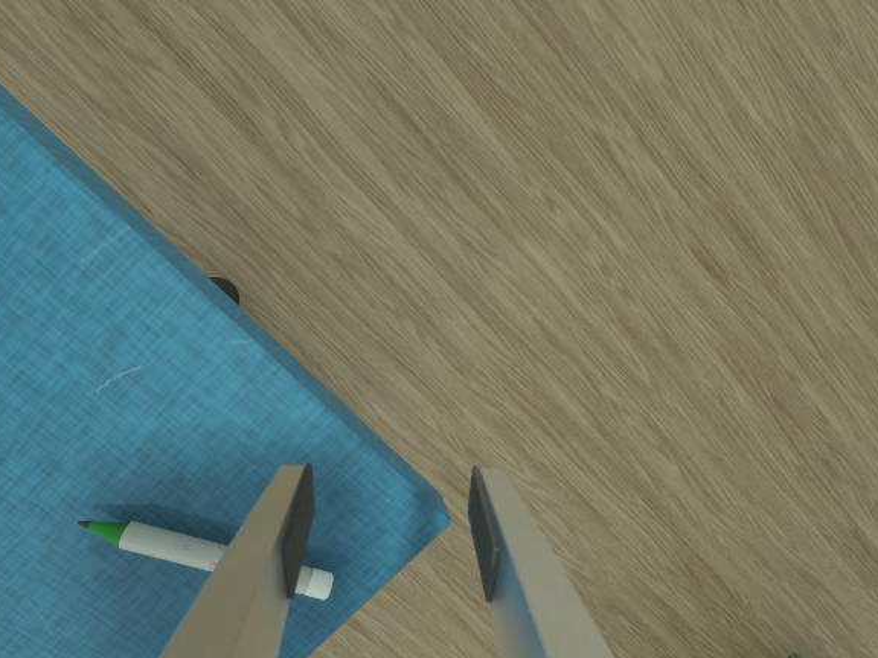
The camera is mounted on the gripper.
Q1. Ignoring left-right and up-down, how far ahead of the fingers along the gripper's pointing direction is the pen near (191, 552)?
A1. About 3.7 cm

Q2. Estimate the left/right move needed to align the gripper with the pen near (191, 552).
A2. 7.9 cm to the left

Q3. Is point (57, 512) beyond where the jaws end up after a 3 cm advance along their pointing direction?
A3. Yes

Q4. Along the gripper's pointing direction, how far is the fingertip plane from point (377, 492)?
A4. About 5.6 cm

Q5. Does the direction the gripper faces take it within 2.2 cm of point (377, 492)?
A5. No

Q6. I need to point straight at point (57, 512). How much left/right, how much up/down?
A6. 13.3 cm to the left and 5.0 cm down

